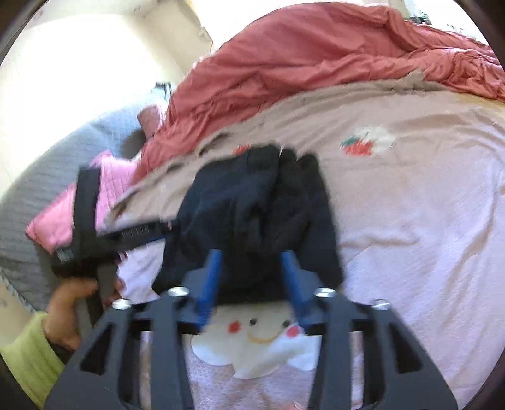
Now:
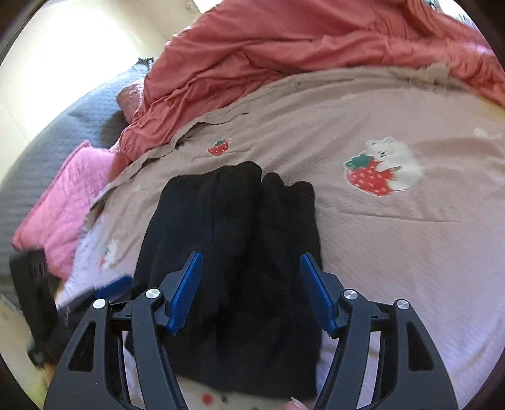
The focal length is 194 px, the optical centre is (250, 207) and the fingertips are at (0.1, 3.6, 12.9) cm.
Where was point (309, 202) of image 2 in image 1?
[316, 166]
